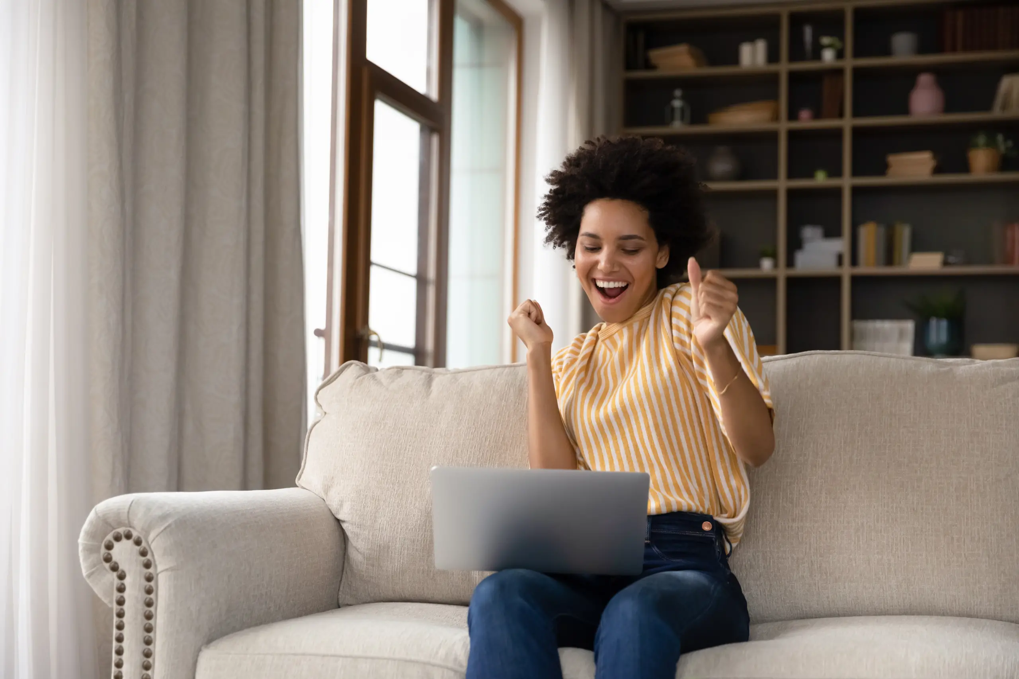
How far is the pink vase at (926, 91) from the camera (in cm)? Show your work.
Edge pixels: (926, 72), (926, 115)
Real size ≈ 19.4 cm
Size in pixels = 115 − 72 = 43 px
Focal length ≈ 1090 px
Depth = focal length × real size ÷ size in pixels = 1090 × 19.4 ÷ 43 = 491.8 cm
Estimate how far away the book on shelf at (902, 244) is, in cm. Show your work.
Edge pixels: (902, 222), (899, 266)
Real size ≈ 19.7 cm
Size in pixels = √((902 − 899)² + (266 − 222)²) = 44 px
Depth = focal length × real size ÷ size in pixels = 1090 × 19.7 ÷ 44 = 488.0 cm
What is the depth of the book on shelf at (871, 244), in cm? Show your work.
Edge pixels: (871, 221), (871, 266)
Real size ≈ 20.5 cm
Size in pixels = 266 − 221 = 45 px
Depth = focal length × real size ÷ size in pixels = 1090 × 20.5 ÷ 45 = 496.6 cm
